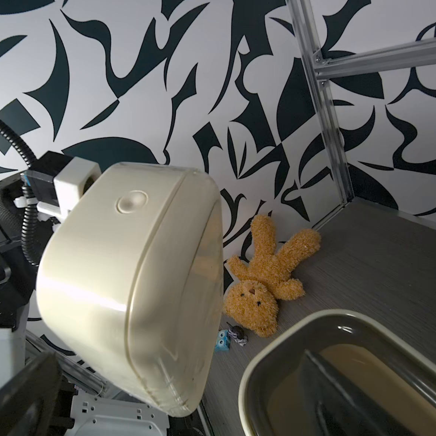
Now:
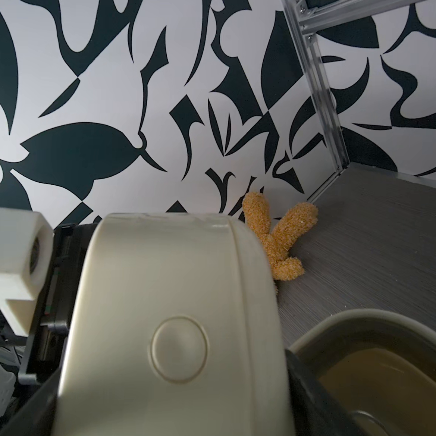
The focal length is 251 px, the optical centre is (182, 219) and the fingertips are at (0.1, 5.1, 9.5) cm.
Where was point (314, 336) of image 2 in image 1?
[297, 330]
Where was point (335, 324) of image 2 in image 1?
[314, 319]
